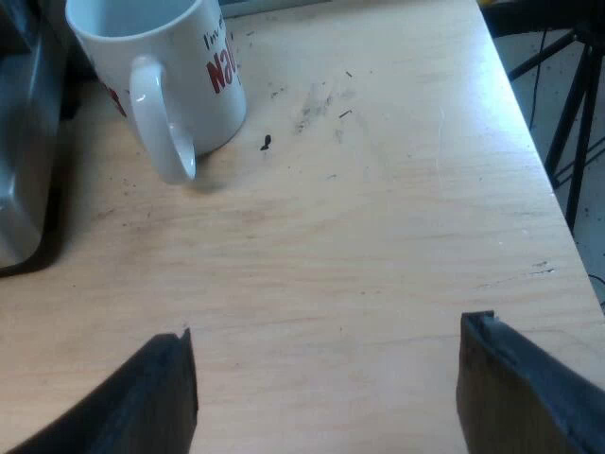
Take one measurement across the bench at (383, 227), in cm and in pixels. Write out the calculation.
True size ≈ 29.7 cm
Endpoints: (59, 227), (566, 227)
Size in pixels = 566 - 59 = 507 px
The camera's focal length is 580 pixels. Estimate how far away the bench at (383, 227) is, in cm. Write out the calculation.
Distance = focal length · true size / size in pixels = 580 · 29.7 / 507 = 34.0 cm
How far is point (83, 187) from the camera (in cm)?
37.3
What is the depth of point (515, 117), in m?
0.361
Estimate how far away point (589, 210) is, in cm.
118.6
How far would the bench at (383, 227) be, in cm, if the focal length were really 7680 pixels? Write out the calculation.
Distance = focal length · true size / size in pixels = 7680 · 29.7 / 507 = 449.9 cm
